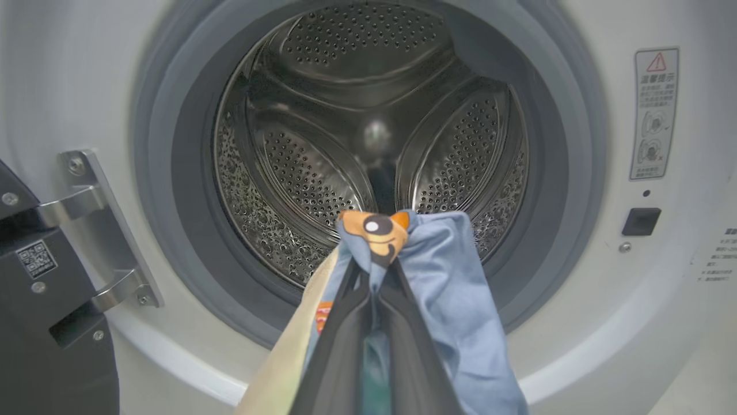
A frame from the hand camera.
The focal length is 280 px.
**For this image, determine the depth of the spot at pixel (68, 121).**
16.3 cm

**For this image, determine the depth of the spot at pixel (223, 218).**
26.7 cm

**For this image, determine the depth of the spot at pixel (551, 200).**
22.2 cm

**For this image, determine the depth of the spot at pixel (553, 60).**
15.9 cm

